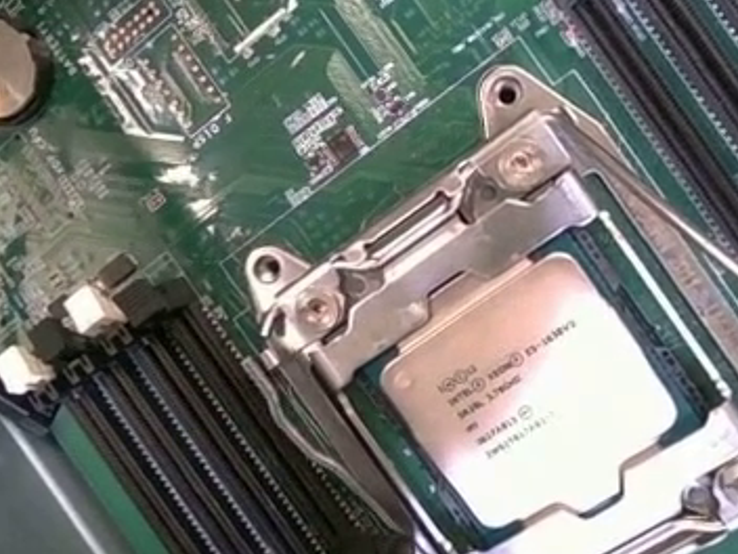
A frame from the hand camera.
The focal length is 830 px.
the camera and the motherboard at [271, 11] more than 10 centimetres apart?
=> yep
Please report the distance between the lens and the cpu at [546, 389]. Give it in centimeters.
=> around 15.1 centimetres
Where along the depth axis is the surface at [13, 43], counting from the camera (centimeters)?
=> around 16.5 centimetres
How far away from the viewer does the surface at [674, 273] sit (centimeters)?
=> around 15.1 centimetres
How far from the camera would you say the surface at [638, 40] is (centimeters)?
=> around 14.8 centimetres
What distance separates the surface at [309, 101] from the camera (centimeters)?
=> around 16.1 centimetres
